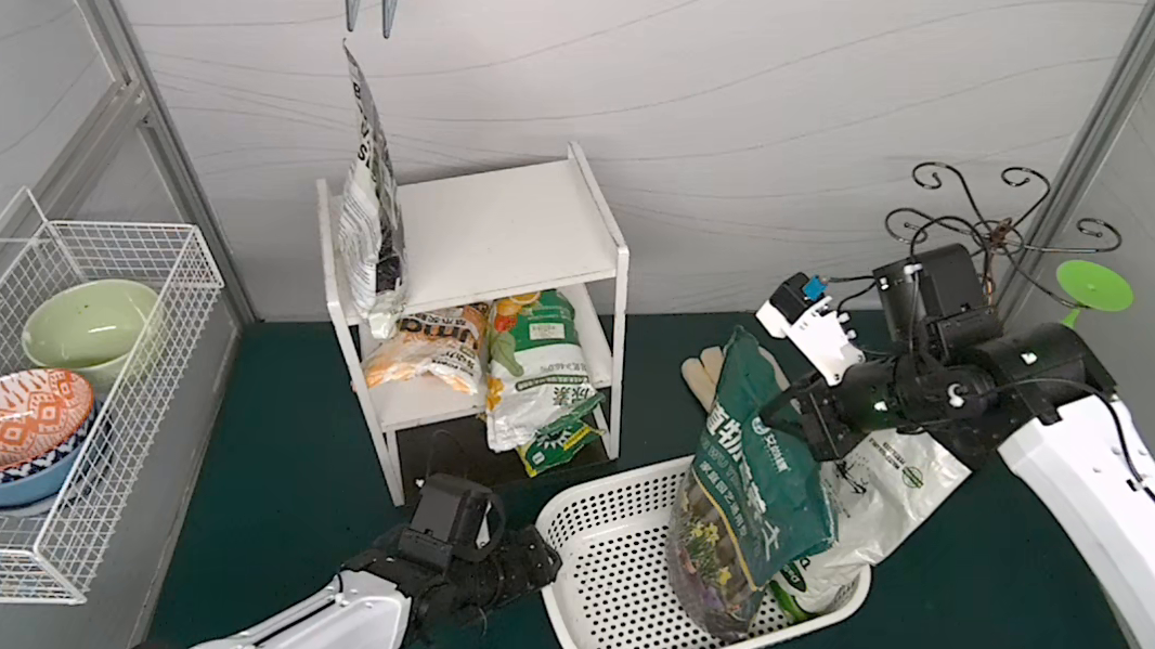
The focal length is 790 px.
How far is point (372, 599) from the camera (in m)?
0.60
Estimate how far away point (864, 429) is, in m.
0.64
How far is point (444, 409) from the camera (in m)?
0.90
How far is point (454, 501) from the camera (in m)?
0.71
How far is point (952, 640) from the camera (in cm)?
91.0
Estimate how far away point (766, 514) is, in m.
0.72
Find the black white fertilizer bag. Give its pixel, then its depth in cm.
(373, 262), 68.9 cm
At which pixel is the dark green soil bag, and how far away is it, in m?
(754, 502), 0.728 m
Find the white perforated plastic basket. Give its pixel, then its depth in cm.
(602, 555), 97.3 cm
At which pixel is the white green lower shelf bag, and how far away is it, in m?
(539, 374), 0.893 m
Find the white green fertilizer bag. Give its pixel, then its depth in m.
(877, 490), 0.822 m
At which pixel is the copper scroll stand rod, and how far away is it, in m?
(947, 210), 0.905 m
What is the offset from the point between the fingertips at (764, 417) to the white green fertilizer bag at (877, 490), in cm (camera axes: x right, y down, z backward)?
13.4, 7.8, -8.2
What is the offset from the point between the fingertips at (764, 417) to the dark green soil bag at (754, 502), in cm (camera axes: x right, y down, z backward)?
-1.2, 7.7, 1.3
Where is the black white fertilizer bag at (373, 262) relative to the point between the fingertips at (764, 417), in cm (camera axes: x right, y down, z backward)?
-35.1, -13.7, 5.2
